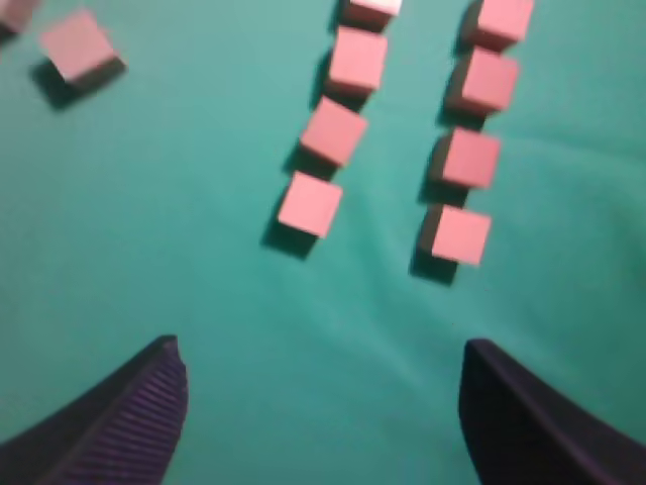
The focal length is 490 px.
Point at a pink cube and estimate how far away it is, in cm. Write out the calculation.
Position in the image: (310, 204)
Edges: (300, 229), (319, 180)
Span in pixels = √((319 − 300)² + (229 − 180)²) = 53 px
True span ≈ 3.0 cm
Depth = focal length × true span ÷ span in pixels = 490 × 3.0 ÷ 53 = 27.7 cm
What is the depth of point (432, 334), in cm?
32.2
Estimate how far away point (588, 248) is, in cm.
33.4
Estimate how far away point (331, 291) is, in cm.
31.4
